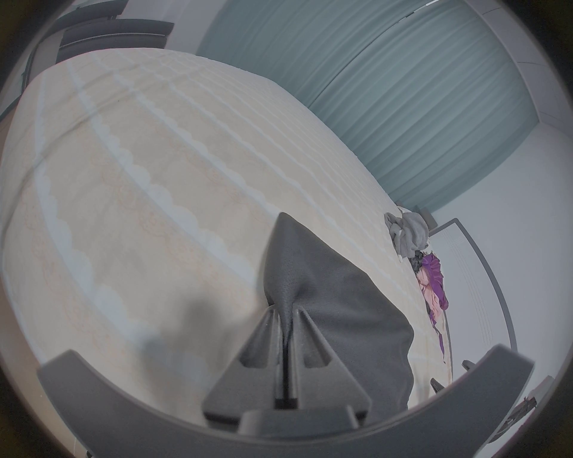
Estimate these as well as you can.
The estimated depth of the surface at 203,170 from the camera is 13.5 centimetres.
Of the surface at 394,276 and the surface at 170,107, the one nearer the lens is the surface at 170,107.
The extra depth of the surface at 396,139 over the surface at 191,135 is 96.1 centimetres.
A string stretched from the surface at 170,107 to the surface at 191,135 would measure 7.4 centimetres.
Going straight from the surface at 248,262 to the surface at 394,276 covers 36.8 centimetres.
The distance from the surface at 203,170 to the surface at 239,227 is 7.0 centimetres.
